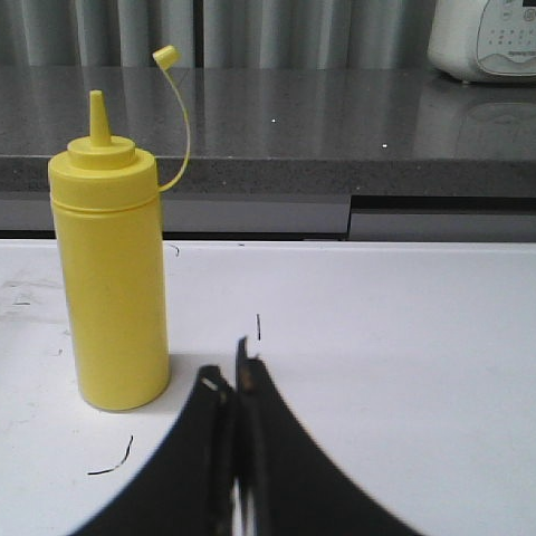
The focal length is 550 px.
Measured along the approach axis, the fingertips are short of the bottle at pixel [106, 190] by 7.6 in.
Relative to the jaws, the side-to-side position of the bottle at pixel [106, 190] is 2.7 in to the left.
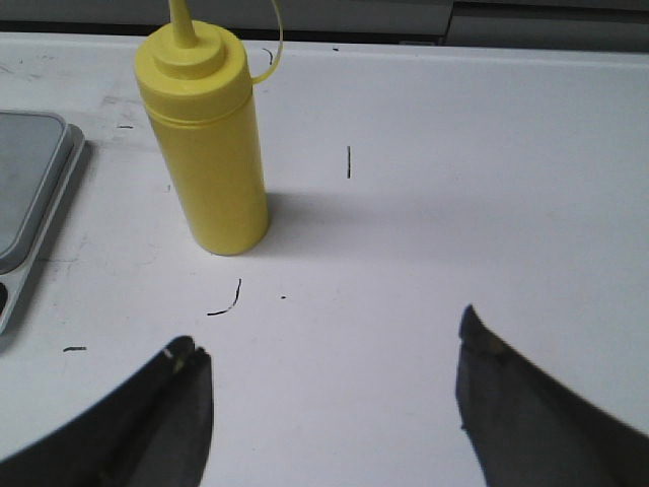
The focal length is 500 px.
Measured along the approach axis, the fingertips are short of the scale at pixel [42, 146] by 11.8 in.
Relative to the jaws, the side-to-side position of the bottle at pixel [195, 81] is 2.8 in to the left.
